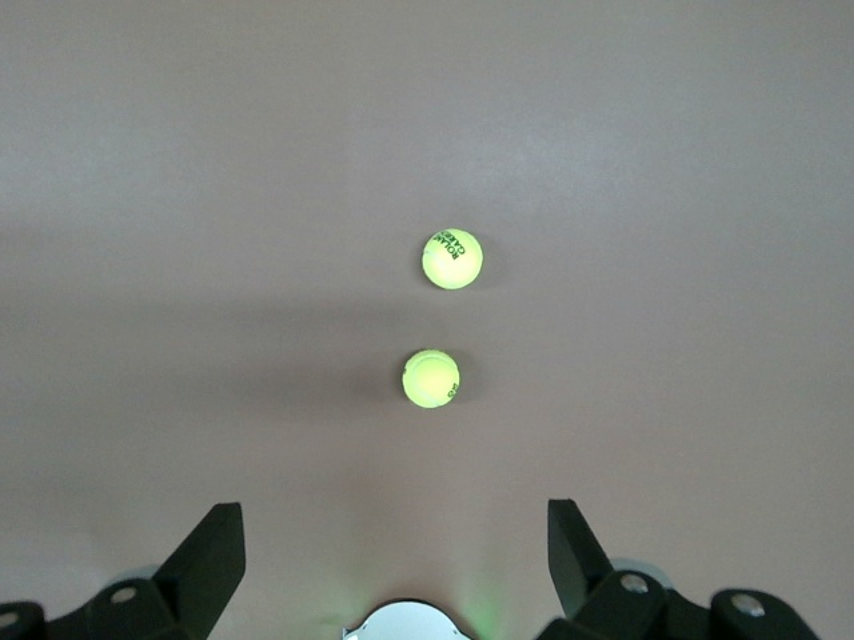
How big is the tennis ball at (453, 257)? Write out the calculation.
True size ≈ 6.6 cm
Edge pixels: (431, 280), (473, 237)
Size in the image = √((473 − 431)² + (280 − 237)²) = 60 px
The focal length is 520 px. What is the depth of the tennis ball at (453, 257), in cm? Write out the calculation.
Distance = focal length × true size ÷ size in the image = 520 × 6.6 ÷ 60 = 57.2 cm
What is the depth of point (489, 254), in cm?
61.5
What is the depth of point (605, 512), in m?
0.675
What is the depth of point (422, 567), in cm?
70.0
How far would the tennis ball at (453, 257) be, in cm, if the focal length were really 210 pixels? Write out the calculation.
Distance = focal length × true size ÷ size in the image = 210 × 6.6 ÷ 60 = 23.1 cm
